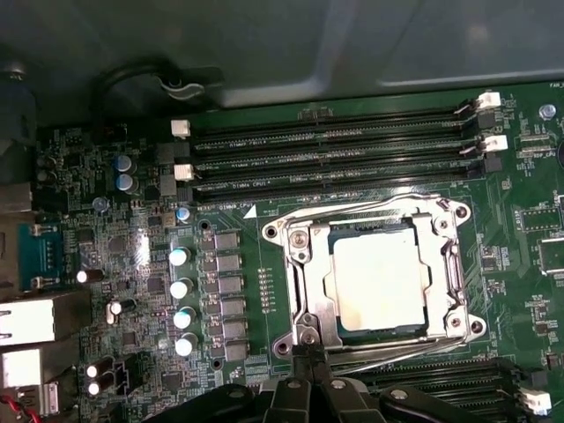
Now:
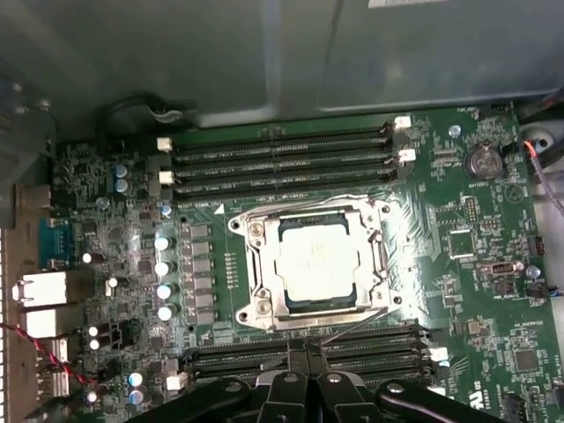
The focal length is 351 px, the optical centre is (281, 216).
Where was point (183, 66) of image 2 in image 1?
[213, 14]
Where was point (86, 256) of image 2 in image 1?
[81, 274]
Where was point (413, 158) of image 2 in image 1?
[505, 146]
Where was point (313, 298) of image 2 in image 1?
[373, 326]
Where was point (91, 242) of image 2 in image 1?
[87, 255]
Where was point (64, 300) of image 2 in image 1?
[52, 337]
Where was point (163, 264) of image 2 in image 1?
[180, 284]
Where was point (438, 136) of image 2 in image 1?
[525, 118]
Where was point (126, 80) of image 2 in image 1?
[131, 36]
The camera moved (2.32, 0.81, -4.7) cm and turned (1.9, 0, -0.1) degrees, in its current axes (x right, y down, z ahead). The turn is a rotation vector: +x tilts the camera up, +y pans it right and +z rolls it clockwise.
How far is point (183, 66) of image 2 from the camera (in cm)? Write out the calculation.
Same point in image 1: (213, 14)
Lens distortion: small
Corrected for the turn = (213, 14) rotated by (-1.9, 0, 0.1) degrees = (215, 29)
Shift in y = 29 - 66 = -37 px
Pixels from centre = 29 - 216 = -187 px
Depth = (focal length * move down - pixels from centre * move ahead) / shift = (351 * 0.81 - (-187) * (-4.7)) / (-37) = (284.31 - 878.9) / (-37) = -594.59 / (-37) = 16.1 cm
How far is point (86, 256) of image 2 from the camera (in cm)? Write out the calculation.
Same point in image 1: (81, 274)
Lens distortion: small
Corrected for the turn = (81, 274) rotated by (-1.9, 0, 0.1) degrees = (80, 286)
Shift in y = 286 - 256 = 30 px
Pixels from centre = 286 - 216 = 70 px
Depth = (focal length * move down - pixels from centre * move ahead) / shift = (351 * 0.81 - 70 * (-4.7)) / 30 = (284.31 - (-329)) / 30 = 613.31 / 30 = 20.4 cm
